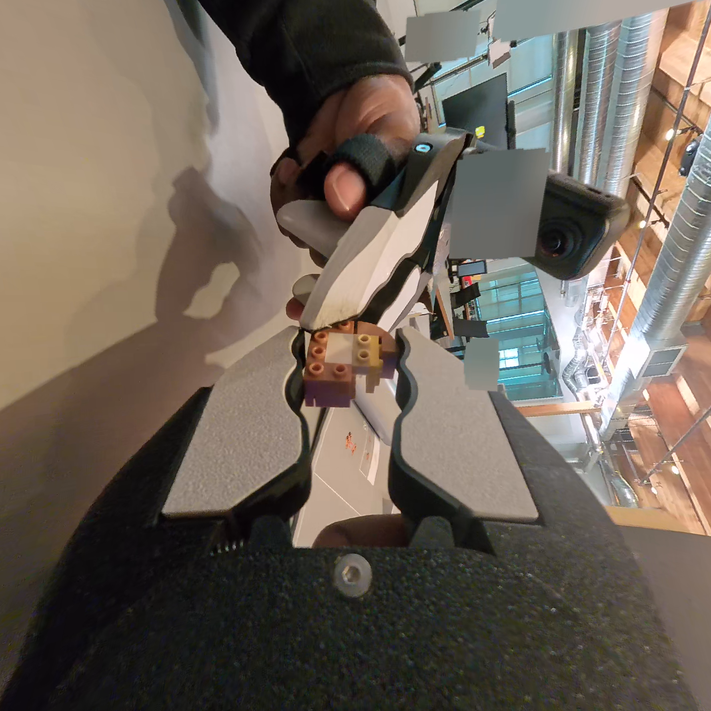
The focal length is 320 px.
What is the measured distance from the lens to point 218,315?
0.19m

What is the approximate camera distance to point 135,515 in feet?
0.20

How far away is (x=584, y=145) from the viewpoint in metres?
4.77

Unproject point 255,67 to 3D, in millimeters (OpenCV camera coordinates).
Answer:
(-61, -175, 193)

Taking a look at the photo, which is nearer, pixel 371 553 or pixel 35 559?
pixel 371 553

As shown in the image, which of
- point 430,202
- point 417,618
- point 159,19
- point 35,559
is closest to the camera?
point 417,618

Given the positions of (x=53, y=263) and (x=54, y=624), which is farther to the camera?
(x=53, y=263)

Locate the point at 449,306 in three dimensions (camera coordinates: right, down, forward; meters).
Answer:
(0.854, -0.457, 2.961)

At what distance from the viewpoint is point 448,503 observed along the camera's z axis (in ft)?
0.21

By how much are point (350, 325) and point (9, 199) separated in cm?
12.6

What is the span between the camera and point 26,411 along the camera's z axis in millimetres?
105

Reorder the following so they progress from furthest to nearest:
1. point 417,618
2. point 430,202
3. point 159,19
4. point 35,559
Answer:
point 159,19 > point 430,202 > point 35,559 > point 417,618

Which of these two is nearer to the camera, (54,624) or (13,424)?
(54,624)

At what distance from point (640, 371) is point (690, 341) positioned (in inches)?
33.47

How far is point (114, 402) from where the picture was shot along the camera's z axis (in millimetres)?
130

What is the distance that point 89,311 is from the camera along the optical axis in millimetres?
126

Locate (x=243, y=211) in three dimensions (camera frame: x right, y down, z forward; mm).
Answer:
(-79, -102, 225)

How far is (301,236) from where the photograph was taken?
0.14 metres

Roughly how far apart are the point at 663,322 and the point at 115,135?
463.8 cm

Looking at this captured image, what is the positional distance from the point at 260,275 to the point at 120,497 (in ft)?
0.62

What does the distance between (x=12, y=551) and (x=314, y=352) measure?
11.0 centimetres

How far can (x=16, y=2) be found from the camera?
119 mm

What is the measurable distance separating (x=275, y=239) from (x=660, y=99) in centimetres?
617.7
